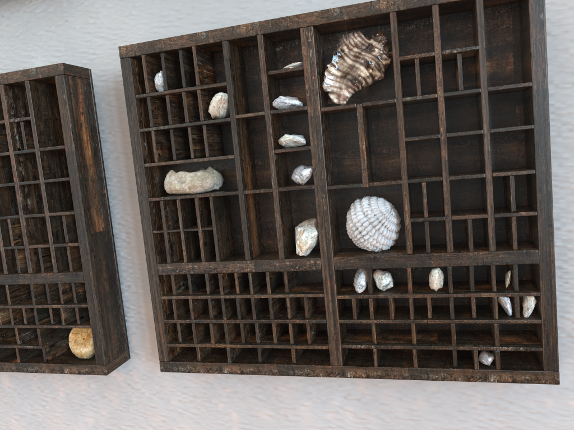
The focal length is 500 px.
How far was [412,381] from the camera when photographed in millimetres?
614

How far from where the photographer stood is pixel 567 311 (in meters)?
0.56

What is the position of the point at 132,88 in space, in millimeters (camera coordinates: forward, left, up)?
(603, 188, 149)

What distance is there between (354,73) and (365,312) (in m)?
0.27

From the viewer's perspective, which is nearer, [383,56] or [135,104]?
[383,56]

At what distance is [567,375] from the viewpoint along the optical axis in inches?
22.2

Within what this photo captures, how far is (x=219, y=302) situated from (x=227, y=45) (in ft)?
1.04

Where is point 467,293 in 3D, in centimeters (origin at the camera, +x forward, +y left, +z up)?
(53, -19, -9)

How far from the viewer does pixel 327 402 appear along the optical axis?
65 centimetres

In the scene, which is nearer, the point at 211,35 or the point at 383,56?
the point at 383,56

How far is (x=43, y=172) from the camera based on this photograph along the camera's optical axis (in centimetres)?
66

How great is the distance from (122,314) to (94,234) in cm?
13

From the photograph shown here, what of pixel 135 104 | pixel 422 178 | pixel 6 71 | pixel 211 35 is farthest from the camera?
pixel 6 71

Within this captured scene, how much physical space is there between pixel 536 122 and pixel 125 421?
67cm

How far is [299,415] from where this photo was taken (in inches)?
26.0

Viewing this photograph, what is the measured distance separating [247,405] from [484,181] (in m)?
0.43

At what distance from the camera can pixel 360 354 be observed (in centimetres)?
61

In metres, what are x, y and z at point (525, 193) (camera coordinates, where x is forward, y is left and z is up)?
(0.55, -0.26, 0.02)

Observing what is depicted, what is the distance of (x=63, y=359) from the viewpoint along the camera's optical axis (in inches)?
27.7

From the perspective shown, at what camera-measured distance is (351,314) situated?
59 cm

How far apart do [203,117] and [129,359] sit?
1.25ft

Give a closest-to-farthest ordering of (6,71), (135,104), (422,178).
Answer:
(422,178) → (135,104) → (6,71)

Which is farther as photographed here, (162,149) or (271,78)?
(162,149)
